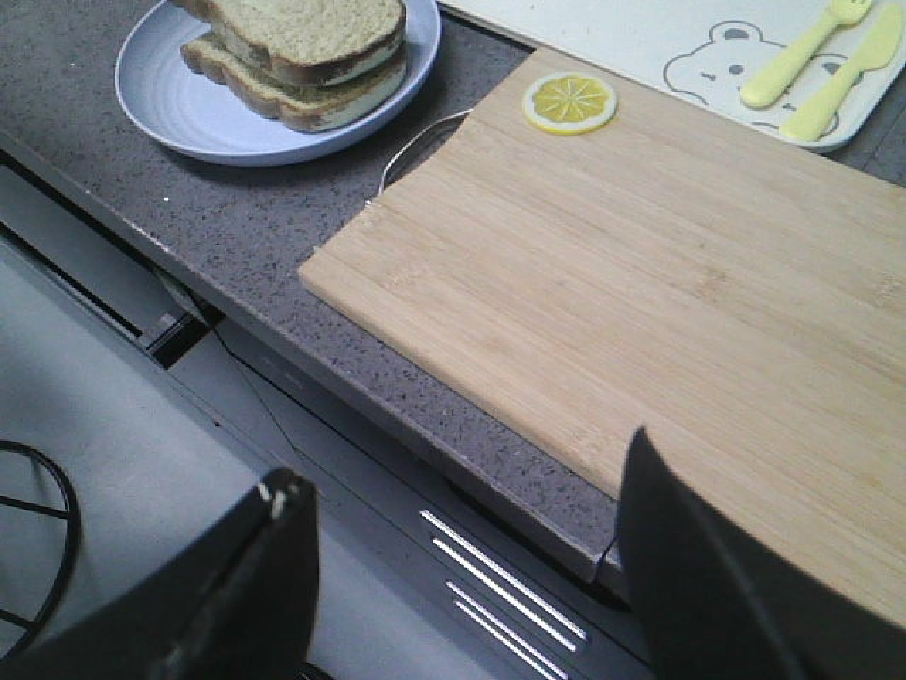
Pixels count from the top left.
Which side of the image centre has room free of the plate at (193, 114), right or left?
right
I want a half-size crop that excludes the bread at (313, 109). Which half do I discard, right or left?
left
